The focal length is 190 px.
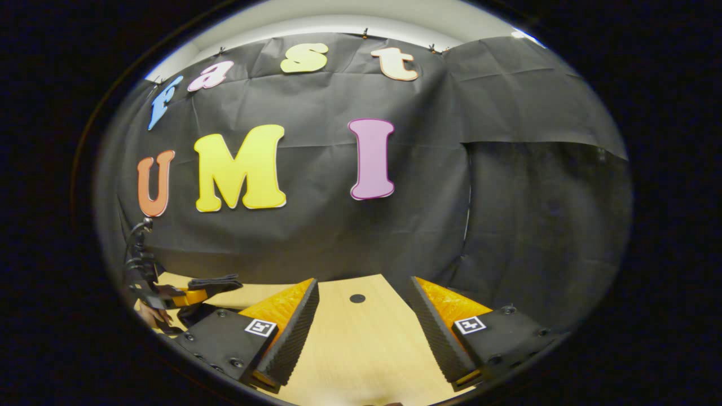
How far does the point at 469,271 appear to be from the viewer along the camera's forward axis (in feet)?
2.39

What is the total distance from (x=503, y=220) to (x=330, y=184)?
2.289ft

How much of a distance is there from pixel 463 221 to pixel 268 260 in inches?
33.96

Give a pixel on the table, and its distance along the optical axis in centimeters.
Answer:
[361,344], 35.9 centimeters

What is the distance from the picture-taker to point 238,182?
54.3 centimetres

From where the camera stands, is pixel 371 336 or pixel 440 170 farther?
pixel 440 170

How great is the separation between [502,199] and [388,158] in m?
0.50

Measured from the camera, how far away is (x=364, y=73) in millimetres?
626

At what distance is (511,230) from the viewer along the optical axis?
0.54m

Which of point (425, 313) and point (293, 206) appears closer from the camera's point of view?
point (425, 313)

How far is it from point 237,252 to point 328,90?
82.8 centimetres

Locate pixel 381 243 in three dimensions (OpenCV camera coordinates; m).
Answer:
(0.077, 0.167, 0.721)

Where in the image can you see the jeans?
(217, 281)

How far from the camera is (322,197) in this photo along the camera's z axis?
2.036 feet

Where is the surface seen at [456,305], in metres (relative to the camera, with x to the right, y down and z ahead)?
(0.058, 0.069, 0.086)

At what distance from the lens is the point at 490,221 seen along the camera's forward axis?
0.64m

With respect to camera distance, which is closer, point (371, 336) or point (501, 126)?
point (371, 336)

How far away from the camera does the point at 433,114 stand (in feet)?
2.17

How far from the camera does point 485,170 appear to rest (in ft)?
2.08
